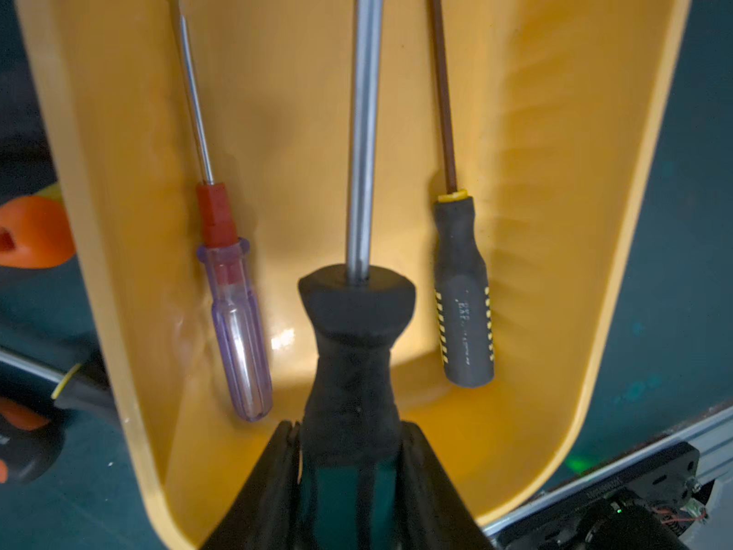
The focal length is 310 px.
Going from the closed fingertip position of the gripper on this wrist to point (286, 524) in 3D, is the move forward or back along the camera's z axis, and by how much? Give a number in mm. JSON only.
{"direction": "back", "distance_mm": 26}

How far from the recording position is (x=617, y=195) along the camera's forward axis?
0.111m

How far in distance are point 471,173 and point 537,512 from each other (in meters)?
0.268

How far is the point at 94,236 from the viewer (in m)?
0.067

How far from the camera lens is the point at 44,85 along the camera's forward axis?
0.057 metres

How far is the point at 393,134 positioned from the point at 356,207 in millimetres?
79

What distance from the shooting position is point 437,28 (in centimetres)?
12.7

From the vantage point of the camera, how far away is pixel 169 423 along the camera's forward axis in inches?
3.77

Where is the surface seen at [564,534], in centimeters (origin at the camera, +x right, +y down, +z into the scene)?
(16.5, 20.3, 27.3)

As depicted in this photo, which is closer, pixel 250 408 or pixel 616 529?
pixel 250 408

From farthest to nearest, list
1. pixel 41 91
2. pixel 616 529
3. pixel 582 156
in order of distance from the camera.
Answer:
pixel 616 529
pixel 582 156
pixel 41 91

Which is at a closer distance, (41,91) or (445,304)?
(41,91)

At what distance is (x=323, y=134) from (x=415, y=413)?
14.0cm

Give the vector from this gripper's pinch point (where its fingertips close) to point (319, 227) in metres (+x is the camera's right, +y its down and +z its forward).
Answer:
(-0.017, -0.069, 0.044)

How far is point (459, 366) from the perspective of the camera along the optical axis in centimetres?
16.3

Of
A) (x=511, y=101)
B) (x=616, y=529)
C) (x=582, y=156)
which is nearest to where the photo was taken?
(x=582, y=156)

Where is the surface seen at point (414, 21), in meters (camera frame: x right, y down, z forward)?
(0.020, -0.098, 0.127)

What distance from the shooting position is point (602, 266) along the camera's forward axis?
0.395ft

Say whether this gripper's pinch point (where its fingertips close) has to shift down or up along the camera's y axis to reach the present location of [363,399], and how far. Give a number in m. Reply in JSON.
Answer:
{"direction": "up", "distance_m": 0.021}

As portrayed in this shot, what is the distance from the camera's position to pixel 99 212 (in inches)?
2.67

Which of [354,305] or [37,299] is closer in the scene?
[354,305]

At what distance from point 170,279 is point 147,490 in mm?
59

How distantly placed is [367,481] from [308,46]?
137 mm

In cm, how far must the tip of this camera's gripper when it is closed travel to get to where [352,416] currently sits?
3.1

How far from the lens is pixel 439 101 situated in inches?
5.42

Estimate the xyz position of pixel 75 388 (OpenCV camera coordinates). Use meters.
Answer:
(-0.124, 0.045, 0.124)

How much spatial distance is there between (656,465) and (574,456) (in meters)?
0.094
